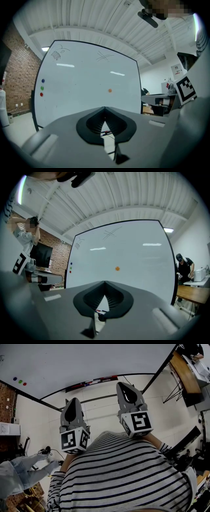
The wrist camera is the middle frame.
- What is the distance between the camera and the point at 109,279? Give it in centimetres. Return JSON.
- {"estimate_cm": 36}
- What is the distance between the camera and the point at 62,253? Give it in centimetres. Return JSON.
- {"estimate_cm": 222}
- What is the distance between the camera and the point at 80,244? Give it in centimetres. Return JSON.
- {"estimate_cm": 62}
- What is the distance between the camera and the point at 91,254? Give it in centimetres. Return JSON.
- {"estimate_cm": 50}
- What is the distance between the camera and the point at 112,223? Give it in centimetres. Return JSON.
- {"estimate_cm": 54}
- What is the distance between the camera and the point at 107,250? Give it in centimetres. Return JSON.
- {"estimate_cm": 45}
